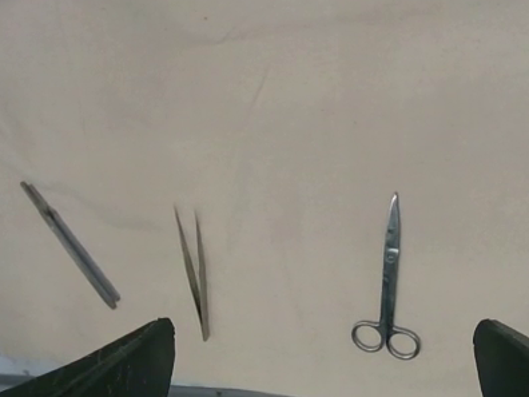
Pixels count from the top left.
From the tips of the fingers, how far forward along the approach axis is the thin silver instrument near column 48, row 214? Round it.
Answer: About 25 centimetres
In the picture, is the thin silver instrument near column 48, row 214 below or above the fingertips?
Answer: Above
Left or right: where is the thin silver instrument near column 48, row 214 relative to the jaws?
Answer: Left
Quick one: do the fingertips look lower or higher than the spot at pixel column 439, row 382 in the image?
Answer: Higher
